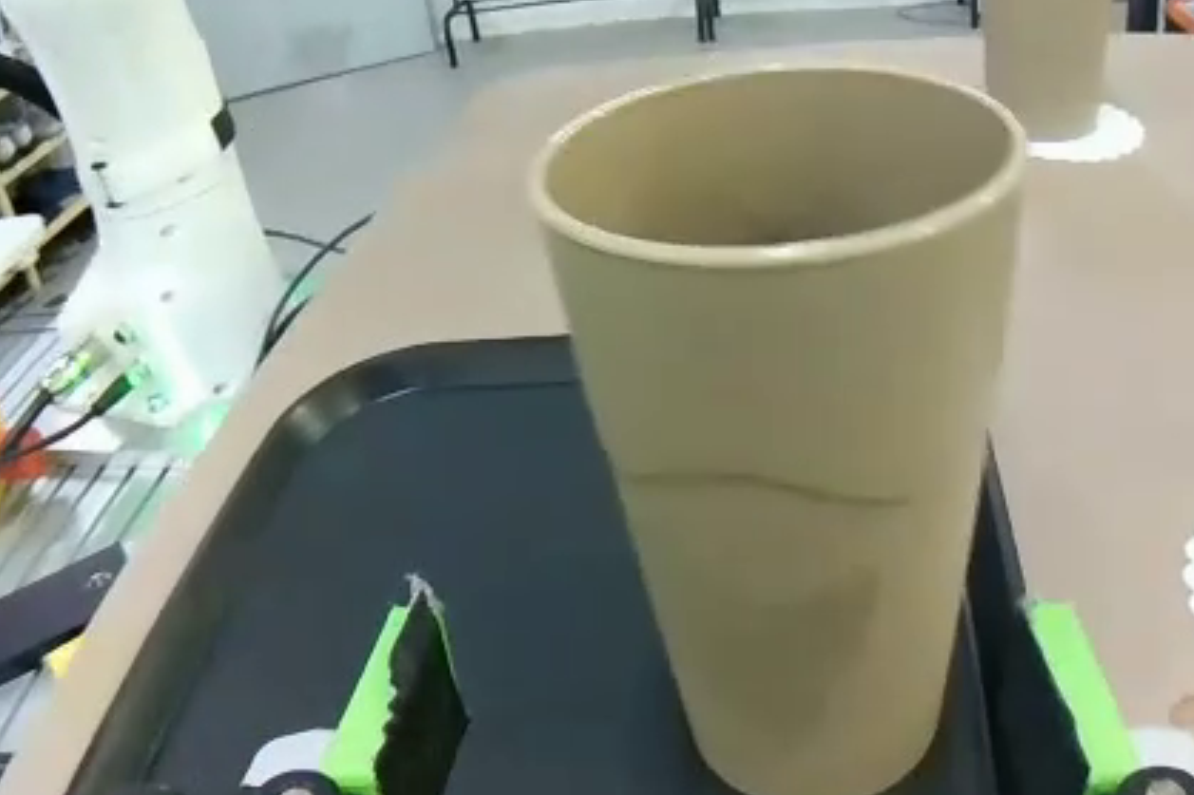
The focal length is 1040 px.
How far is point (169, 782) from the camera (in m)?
0.247
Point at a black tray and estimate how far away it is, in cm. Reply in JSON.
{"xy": [451, 485], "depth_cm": 34.9}
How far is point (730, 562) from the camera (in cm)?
18.0
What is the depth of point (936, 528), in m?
0.183
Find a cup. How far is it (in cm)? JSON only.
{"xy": [785, 454], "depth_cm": 16.1}
